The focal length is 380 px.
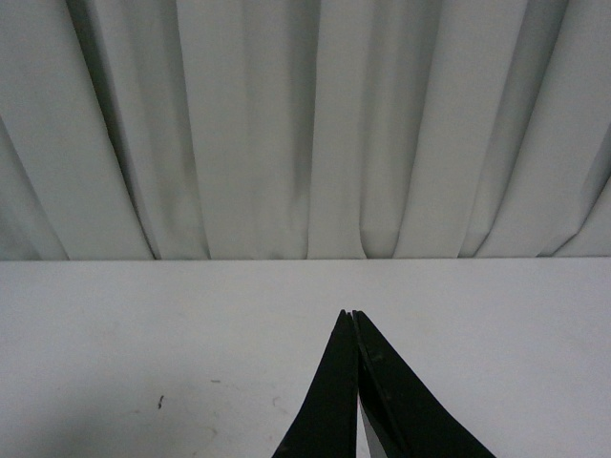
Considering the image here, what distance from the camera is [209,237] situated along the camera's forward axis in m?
0.552

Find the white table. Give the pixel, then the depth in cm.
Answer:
(144, 323), 47.3 cm

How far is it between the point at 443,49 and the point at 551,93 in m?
0.135

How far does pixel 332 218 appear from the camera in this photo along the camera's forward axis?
522 millimetres

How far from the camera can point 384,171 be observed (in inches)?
19.22

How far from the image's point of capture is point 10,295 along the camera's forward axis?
0.519m

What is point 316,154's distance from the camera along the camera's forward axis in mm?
457

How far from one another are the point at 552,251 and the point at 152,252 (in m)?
0.617

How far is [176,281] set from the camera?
0.542 metres

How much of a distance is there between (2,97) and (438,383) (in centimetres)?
57.5

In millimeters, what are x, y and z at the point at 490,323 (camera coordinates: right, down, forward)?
(229, 112, 469)

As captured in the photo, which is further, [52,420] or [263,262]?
[263,262]

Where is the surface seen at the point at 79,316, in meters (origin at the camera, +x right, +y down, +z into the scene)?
(-0.291, 0.106, 0.484)

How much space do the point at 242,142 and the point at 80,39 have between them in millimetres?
211

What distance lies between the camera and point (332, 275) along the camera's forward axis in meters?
0.553

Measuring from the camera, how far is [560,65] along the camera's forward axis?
15.58 inches

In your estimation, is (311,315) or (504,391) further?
(311,315)

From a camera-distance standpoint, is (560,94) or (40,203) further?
(40,203)
